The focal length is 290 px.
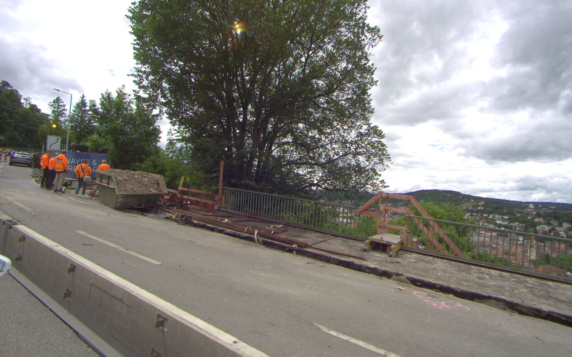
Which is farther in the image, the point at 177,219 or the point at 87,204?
the point at 87,204

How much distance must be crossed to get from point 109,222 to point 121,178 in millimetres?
3254

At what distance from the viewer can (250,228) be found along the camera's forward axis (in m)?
9.06

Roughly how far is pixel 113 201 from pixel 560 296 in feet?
43.1

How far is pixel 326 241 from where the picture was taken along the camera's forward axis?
9.13 meters

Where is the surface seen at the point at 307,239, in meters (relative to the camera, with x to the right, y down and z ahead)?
(0.63, 1.57, 9.03)

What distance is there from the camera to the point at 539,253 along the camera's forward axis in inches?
292

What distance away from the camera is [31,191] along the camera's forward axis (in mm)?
12967

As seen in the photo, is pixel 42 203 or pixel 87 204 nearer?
pixel 42 203

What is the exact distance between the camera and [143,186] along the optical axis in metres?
11.5

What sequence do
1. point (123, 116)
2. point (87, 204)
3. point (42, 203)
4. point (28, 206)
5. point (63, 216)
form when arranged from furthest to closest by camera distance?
point (123, 116) > point (87, 204) > point (42, 203) > point (28, 206) > point (63, 216)

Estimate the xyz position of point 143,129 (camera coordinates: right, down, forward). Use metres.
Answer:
(-13.20, -5.00, 26.94)

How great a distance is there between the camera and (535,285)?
6.77 meters

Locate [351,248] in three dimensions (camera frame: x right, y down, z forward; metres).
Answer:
(1.85, 1.71, 8.42)

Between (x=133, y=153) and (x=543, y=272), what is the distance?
29.6 meters

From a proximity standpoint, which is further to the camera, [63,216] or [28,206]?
[28,206]

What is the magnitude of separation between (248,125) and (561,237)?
1439 cm

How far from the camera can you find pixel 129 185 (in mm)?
11065

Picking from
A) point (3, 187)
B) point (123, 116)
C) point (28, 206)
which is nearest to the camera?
point (28, 206)

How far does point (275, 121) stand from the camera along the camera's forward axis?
17.3 meters

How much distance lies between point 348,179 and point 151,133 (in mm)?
21366

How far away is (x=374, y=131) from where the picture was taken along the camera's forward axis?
16003 millimetres

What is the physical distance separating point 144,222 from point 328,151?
45.7 ft
